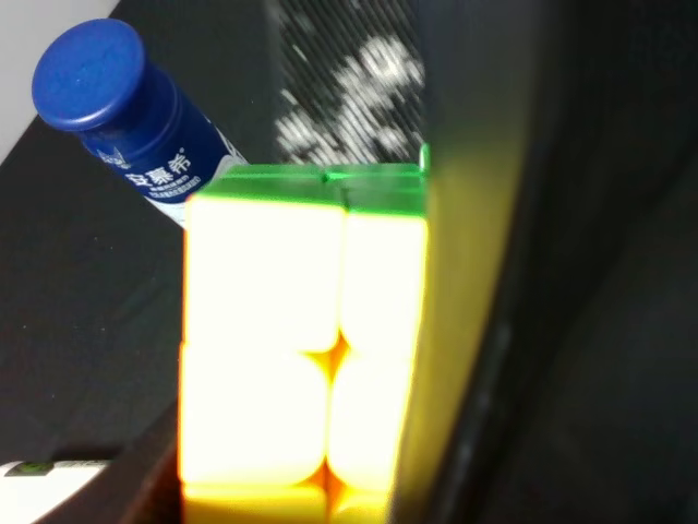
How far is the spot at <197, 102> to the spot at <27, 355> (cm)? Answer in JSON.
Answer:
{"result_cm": 20.6}
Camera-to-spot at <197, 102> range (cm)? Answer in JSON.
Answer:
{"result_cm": 47.4}
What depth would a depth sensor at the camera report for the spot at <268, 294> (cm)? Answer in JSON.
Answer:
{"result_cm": 7.8}
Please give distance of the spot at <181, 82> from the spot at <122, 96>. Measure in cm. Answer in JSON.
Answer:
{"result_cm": 25.3}
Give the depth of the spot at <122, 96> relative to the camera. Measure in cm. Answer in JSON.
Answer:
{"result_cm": 24.3}
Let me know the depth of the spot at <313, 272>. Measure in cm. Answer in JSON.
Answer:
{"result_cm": 7.8}
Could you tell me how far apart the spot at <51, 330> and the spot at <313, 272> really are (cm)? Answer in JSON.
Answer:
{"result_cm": 41.2}
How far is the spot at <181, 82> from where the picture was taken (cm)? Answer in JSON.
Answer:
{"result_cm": 48.4}
